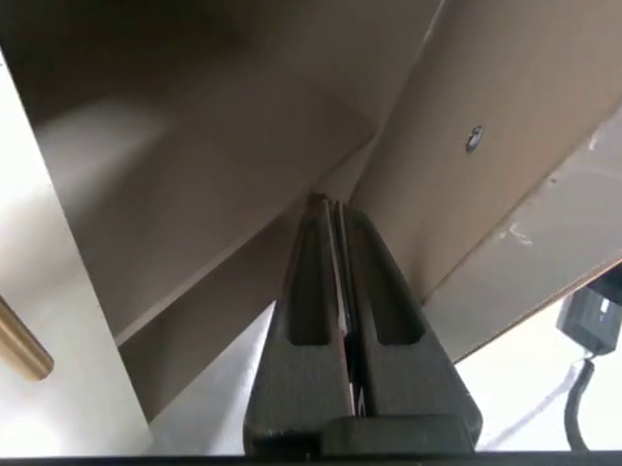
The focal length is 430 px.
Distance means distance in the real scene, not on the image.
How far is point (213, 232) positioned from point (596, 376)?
879mm

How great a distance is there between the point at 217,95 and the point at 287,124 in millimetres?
87

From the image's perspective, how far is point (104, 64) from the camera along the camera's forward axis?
47.4cm

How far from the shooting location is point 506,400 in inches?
30.74

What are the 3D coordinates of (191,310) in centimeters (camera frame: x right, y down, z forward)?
(-17.1, 11.0, 59.8)

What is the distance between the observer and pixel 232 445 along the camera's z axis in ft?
2.079

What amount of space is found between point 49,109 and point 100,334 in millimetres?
300

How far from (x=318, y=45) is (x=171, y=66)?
0.562ft

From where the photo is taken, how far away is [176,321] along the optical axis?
1.915 feet

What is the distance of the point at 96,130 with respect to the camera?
0.406 metres

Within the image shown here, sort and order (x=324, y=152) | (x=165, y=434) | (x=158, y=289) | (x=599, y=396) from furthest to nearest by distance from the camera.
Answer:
(x=599, y=396) → (x=165, y=434) → (x=324, y=152) → (x=158, y=289)

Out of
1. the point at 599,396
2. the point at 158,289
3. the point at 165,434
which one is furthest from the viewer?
the point at 599,396

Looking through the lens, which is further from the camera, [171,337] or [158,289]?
[171,337]

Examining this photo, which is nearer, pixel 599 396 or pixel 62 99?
pixel 62 99

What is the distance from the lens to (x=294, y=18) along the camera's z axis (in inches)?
18.47

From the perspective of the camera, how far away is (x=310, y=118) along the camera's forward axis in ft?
1.552

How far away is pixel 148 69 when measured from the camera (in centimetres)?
48.0

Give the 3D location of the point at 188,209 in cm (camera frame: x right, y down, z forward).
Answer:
(-10.8, -2.1, 37.1)

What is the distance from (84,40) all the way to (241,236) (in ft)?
1.103

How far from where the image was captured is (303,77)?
508 millimetres

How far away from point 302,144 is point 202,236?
0.505 feet

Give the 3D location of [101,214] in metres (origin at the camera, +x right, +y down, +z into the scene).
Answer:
(-0.175, -0.016, 0.349)

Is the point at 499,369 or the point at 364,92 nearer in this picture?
the point at 364,92
